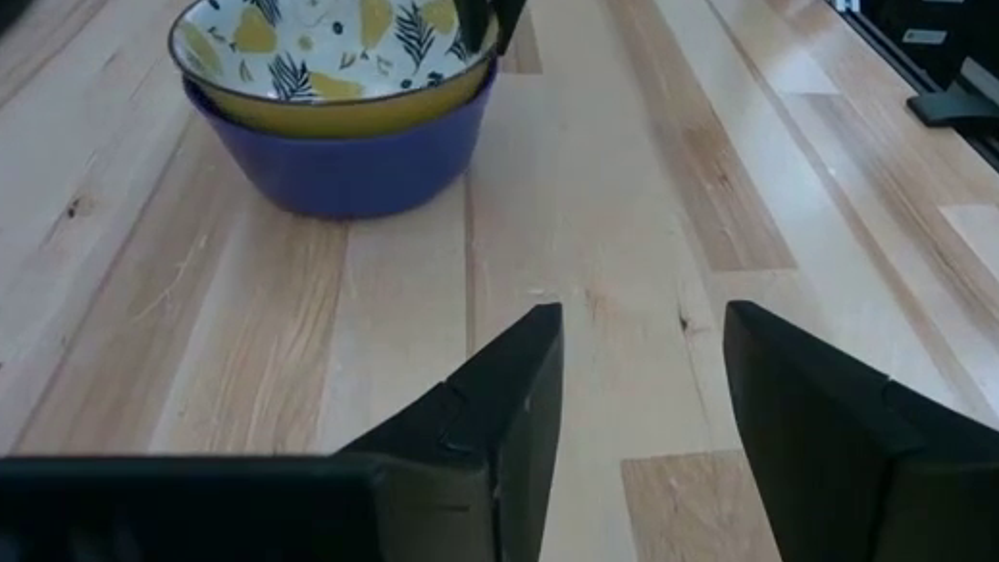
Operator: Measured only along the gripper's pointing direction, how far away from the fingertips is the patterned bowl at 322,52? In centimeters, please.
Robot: Around 17.9 cm forward.
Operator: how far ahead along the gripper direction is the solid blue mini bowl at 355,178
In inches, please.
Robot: The solid blue mini bowl at 355,178 is 4.7 in ahead.
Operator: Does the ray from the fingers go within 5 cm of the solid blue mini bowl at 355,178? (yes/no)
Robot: no
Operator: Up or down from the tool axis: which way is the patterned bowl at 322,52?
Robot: To aim directly at the patterned bowl at 322,52, the end effector must shift, in its own frame, up.
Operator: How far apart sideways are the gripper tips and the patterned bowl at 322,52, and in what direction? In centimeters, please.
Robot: My estimate is 12.7 cm left.
